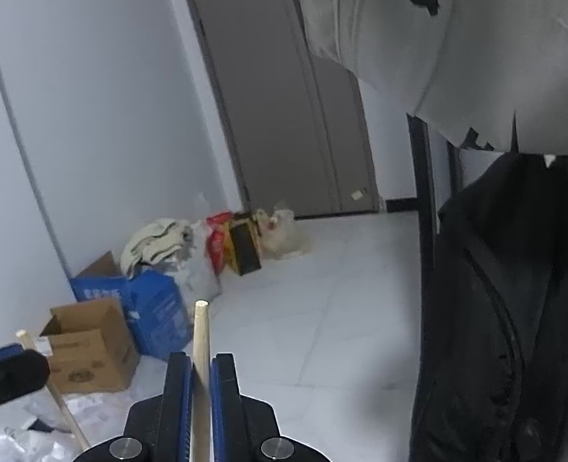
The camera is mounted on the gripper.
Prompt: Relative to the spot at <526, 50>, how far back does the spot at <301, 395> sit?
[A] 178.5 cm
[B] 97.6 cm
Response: B

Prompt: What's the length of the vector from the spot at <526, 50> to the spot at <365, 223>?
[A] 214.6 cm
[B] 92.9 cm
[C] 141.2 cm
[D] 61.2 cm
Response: A

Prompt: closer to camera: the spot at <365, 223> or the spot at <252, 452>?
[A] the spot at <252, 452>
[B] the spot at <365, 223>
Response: A

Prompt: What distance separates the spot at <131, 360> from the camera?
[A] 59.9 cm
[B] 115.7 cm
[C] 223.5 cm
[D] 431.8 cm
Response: B

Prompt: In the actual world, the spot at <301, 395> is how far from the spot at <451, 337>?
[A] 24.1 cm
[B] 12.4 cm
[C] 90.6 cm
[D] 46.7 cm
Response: C

